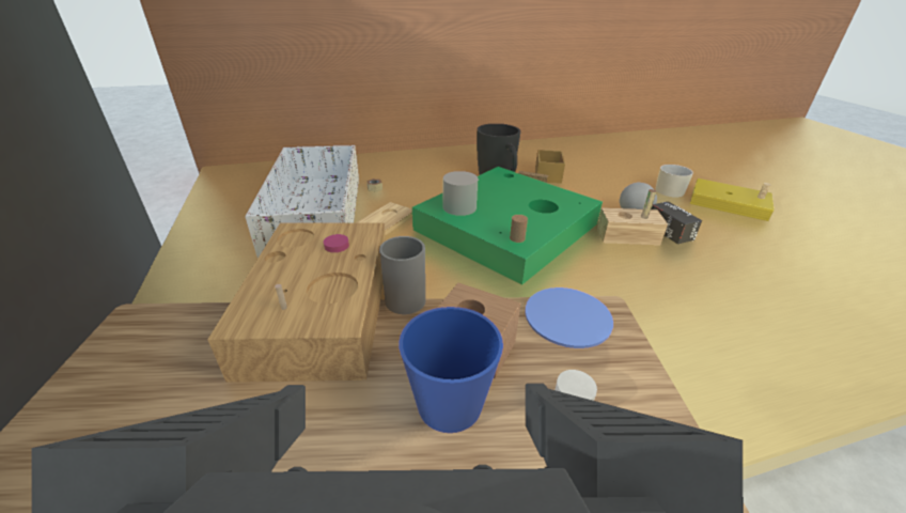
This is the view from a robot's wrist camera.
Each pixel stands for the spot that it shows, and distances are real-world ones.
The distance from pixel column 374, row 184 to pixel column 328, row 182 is 3.7 in.
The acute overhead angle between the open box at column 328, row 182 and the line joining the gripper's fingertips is 83 degrees.
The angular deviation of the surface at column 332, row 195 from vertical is 90 degrees.
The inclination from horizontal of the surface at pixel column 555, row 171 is 90 degrees.
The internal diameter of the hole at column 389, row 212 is 1.0 in.
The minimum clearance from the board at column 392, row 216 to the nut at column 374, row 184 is 2.6 in.
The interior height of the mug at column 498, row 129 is 3.2 in.
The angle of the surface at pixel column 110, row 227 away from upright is 0 degrees.
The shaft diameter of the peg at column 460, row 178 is 2.0 in.
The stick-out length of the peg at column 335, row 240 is 0.3 in.
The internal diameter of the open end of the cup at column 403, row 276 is 1.8 in.
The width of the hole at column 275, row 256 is 0.9 in.
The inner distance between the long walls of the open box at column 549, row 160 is 1.7 in.
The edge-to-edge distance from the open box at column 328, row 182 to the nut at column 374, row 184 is 0.7 in.
